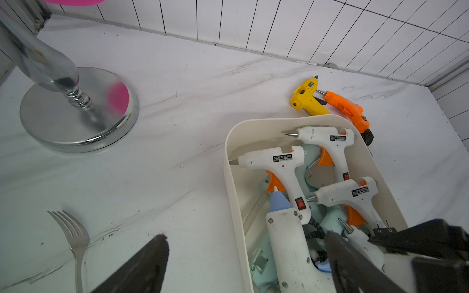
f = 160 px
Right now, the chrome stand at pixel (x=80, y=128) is 293mm from the gripper tips.
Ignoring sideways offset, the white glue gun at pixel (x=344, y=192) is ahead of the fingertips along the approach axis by 130mm.
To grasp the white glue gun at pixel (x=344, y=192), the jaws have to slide right.
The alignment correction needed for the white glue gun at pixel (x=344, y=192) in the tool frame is 156mm right and 82mm down.
